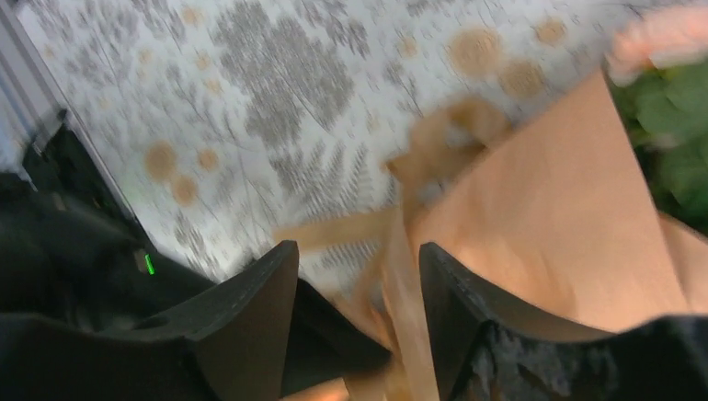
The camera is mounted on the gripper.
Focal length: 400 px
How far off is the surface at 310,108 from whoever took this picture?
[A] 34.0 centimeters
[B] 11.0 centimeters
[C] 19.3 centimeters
A
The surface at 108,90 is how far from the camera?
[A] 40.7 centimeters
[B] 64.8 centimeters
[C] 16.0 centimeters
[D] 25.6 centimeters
A
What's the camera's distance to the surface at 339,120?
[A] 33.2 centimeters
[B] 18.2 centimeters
A
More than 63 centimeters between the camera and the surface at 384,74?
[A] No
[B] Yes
A
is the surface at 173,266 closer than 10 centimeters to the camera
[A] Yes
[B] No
B
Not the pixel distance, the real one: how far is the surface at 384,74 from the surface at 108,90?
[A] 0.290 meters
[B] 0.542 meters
A
